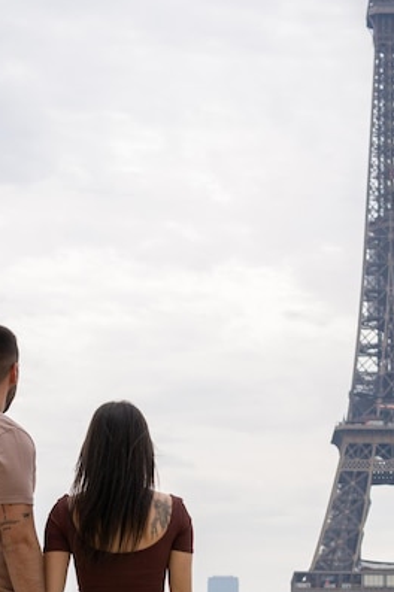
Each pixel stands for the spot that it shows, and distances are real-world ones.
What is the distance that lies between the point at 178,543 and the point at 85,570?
1.39 feet

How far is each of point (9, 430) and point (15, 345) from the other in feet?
1.45

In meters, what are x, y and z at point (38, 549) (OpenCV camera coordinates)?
(-0.68, 1.08, 7.64)

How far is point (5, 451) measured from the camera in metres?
7.63

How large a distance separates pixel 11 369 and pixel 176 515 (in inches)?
38.6

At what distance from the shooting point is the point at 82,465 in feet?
25.9

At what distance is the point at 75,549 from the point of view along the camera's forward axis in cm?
781

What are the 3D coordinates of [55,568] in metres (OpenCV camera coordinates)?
(-0.62, 1.20, 7.85)

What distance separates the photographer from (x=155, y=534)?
7.80 metres

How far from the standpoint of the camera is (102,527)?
7.73 m

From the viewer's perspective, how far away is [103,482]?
7.81 metres

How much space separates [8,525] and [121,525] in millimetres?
511

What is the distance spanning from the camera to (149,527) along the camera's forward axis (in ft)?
25.6

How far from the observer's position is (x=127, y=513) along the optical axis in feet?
25.5

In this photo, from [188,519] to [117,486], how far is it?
36cm

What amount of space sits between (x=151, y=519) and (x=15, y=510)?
2.05ft

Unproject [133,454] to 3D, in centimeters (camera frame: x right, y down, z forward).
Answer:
(-28, 69, 783)

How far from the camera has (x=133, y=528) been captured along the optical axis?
25.5ft
